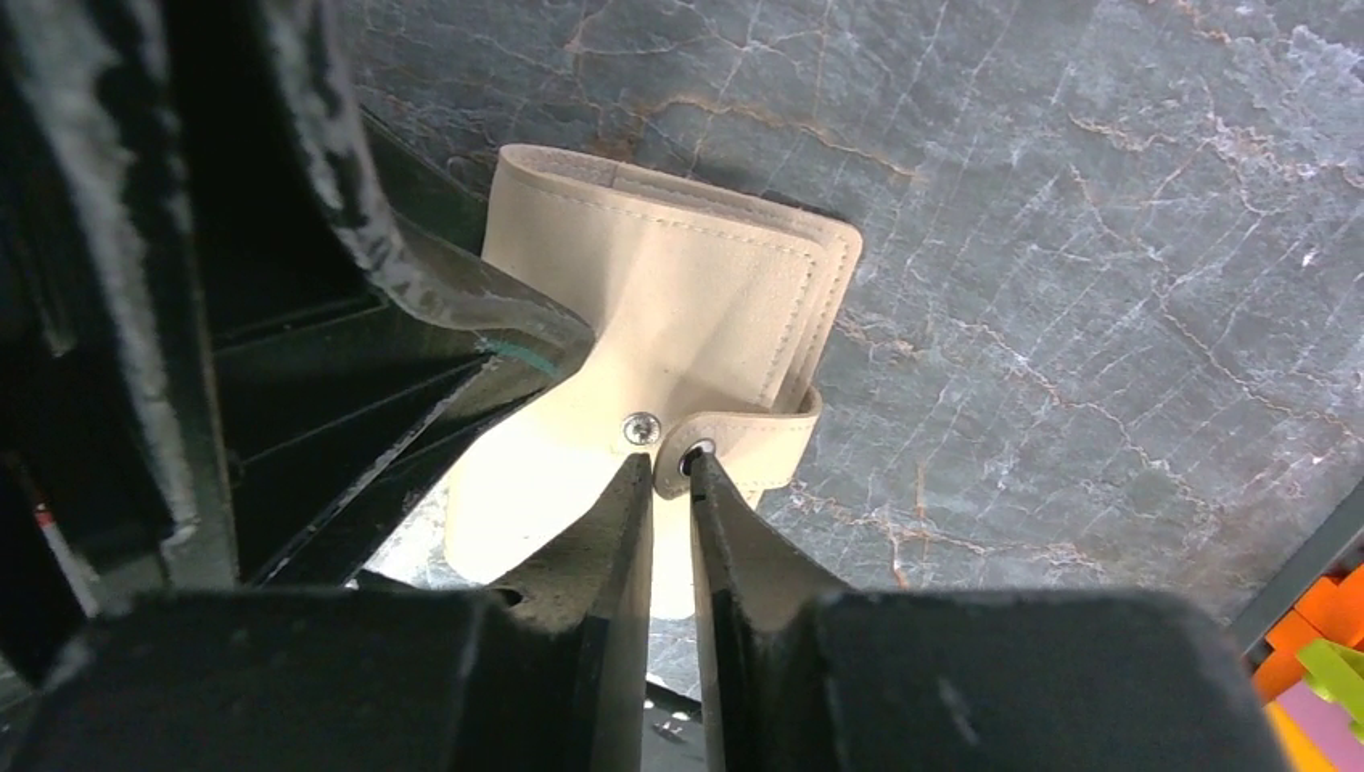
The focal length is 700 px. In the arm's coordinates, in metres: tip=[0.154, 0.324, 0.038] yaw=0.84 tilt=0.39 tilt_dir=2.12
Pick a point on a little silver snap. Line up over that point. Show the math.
Little silver snap: at (640, 427)
Spot straight below the gripper: (669, 458)
Offset right in the image: about -0.005 m
Offset up in the image: about 0.005 m
Image right, in the arm's axes = (cos(yaw), sin(yaw)) = (cos(0.84), sin(0.84)) = (0.667, 0.745)
Image up, in the arm's axes = (-sin(yaw), cos(yaw)) = (-0.745, 0.667)
Move = offset right * image right + offset up * image up = -0.005 * (0.667, 0.745) + 0.005 * (-0.745, 0.667) = (-0.007, 0.000) m
Target = tip + move = (0.154, 0.324) + (-0.007, 0.000) = (0.147, 0.324) m
Length of the move = sqrt((-0.007)^2 + 0.000^2) = 0.007 m
Lined up before moving (within 0.02 m)? 0.007 < 0.02, so yes
